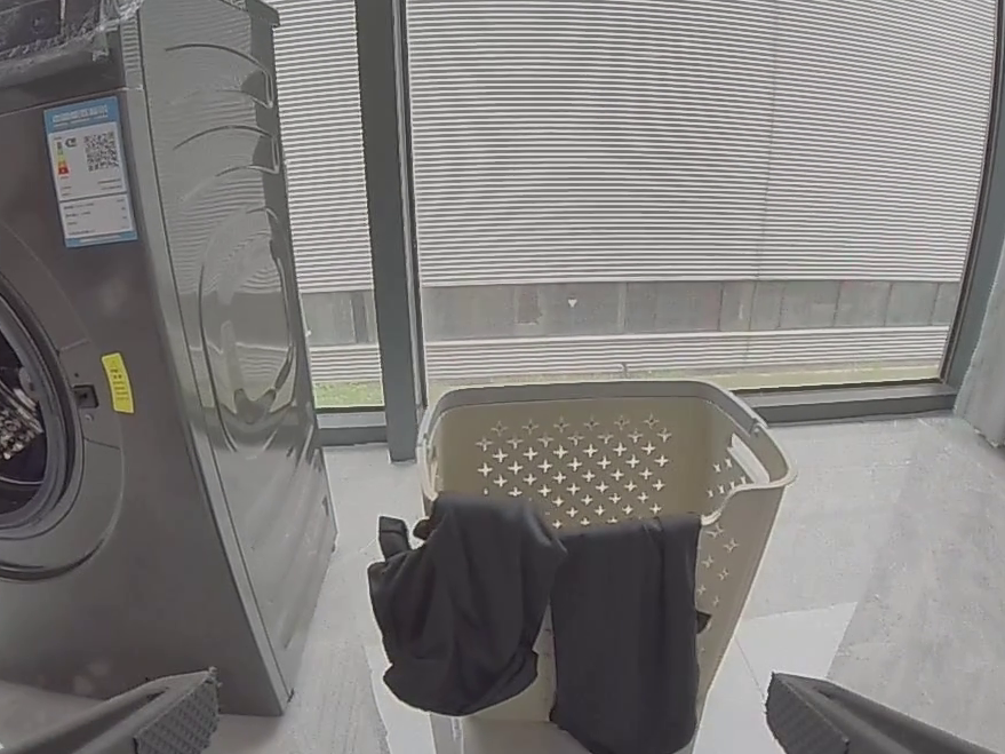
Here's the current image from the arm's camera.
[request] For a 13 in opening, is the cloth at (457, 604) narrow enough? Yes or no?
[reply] yes
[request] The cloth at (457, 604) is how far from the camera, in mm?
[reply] The cloth at (457, 604) sits about 505 mm away.
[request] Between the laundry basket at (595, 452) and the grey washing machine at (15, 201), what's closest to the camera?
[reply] the grey washing machine
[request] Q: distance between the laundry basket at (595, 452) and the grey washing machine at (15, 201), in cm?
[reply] approx 69.4 cm
